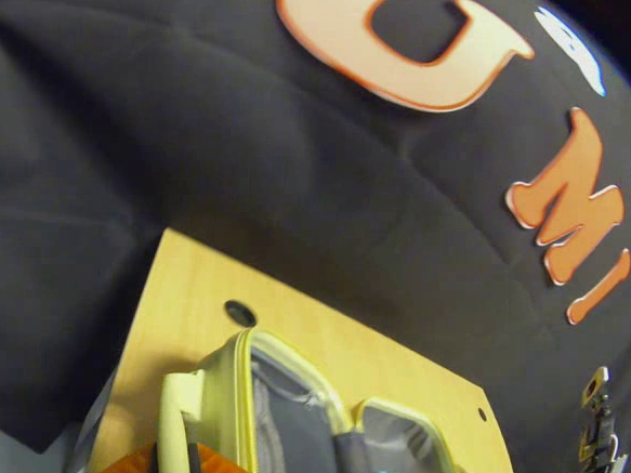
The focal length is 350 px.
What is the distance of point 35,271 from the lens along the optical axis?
0.422 m

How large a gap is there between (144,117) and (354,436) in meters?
0.521

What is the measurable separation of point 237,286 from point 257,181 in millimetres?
198

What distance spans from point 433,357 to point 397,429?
0.421 meters

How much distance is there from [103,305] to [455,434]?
845 millimetres

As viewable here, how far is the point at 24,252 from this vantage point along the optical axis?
398mm

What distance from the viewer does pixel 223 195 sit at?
0.522 metres

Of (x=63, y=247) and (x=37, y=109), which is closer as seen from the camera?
(x=37, y=109)

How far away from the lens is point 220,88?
408mm

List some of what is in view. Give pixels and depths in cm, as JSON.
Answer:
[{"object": "pale handle", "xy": [172, 441], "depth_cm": 10.4}]

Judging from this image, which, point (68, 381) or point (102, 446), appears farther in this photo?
point (68, 381)

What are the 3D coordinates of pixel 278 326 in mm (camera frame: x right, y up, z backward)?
(-56, -163, -540)

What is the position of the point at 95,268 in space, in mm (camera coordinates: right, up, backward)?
(-376, -56, -509)

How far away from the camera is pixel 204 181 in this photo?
0.502 meters

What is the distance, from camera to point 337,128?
0.475m

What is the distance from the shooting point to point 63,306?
1.590 ft

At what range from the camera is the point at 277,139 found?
18.61 inches

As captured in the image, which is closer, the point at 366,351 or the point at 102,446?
the point at 102,446
